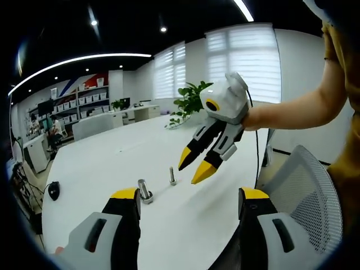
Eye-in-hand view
<question>If you measured straight from the point at (217, 232) to the leafy green pot plant at (191, 101) with a ruler, what would you get? Say it as you would aloud.</question>
<answer>nine hundred five millimetres</answer>
<question>what depth is the point at (102, 74) at
Say it as you would aloud.</question>
<answer>three thousand one hundred twenty millimetres</answer>
<question>Is the separation between the leafy green pot plant at (191, 101) and the camera under 600 millimetres? (Y/N)</question>
<answer>N</answer>
<question>Any idea how far the point at (167, 220) is from the point at (102, 74)? Say it as you would aloud.</question>
<answer>four thousand eight hundred seventy-eight millimetres</answer>
<question>What distance is there between the point at (127, 85) and the point at (146, 131)? Say it as you would aloud.</question>
<answer>four thousand four hundred twenty millimetres</answer>
<question>Tell me how far into the scene the point at (127, 85) sits, measured from the camera. Say it as you would aloud.</question>
<answer>four thousand one hundred fifty millimetres</answer>
<question>What's the distance to the point at (167, 220) from the camera position? Say it as you would aloud.</question>
<answer>two hundred sixteen millimetres</answer>
<question>what depth is the point at (156, 55) at
Say it as you would aloud.</question>
<answer>three thousand three hundred eighty-eight millimetres</answer>
